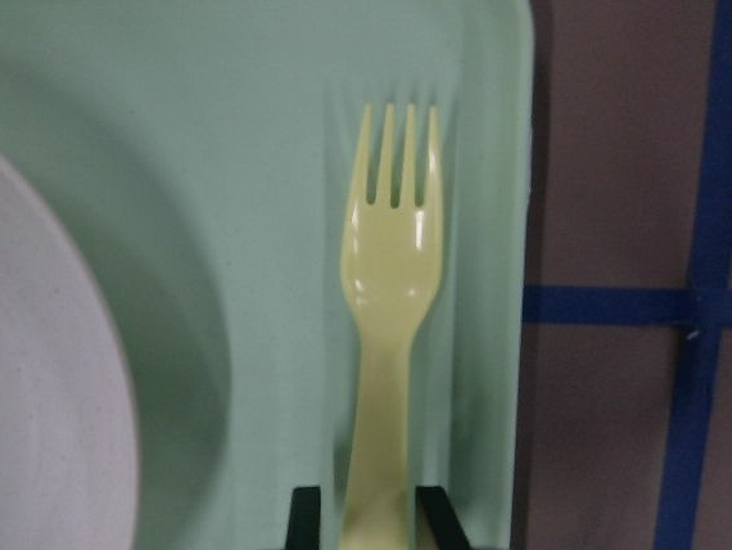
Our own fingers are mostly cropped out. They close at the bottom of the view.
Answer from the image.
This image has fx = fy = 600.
- alignment offset from the gripper axis to the plate @ 26,459 (cm; use signs: + is right and up): -10.0, 1.2
- gripper advance to level with the plate @ 26,459 (cm): 1.5
